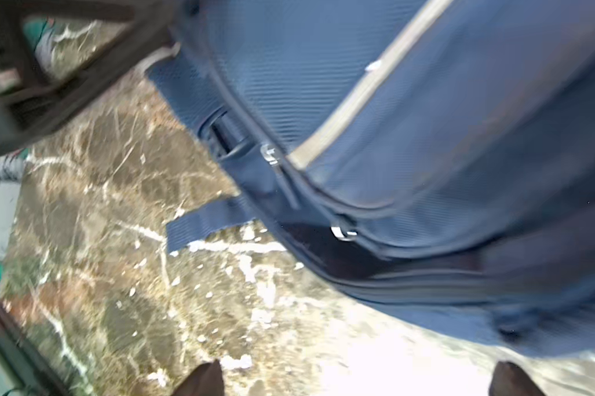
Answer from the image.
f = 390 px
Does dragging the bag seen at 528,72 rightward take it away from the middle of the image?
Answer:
yes
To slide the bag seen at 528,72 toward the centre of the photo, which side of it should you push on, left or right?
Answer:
right
